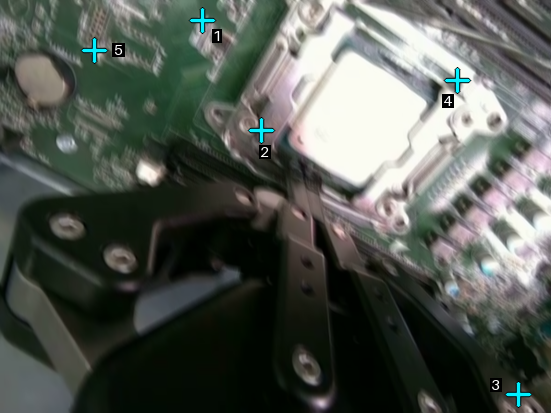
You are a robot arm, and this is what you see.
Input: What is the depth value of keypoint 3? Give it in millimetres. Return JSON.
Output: {"value_mm": 84}
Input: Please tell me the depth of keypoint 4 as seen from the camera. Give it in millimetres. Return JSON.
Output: {"value_mm": 137}
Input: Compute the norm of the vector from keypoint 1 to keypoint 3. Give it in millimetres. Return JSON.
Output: {"value_mm": 147}
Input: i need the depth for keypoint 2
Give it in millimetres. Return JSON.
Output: {"value_mm": 146}
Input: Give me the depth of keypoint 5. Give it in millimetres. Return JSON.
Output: {"value_mm": 140}
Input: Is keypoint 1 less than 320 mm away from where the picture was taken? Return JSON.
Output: {"value": true}
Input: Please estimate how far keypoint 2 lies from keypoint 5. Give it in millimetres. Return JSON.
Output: {"value_mm": 72}
